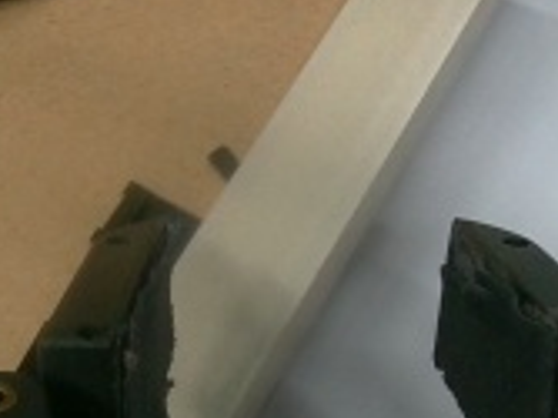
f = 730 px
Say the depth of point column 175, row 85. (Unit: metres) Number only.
0.143
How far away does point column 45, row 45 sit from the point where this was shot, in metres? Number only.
0.154
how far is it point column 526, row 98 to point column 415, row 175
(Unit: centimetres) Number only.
3.5
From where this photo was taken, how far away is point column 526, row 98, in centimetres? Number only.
17.7
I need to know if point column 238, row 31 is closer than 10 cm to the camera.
Nope
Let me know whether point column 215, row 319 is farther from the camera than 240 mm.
Nope
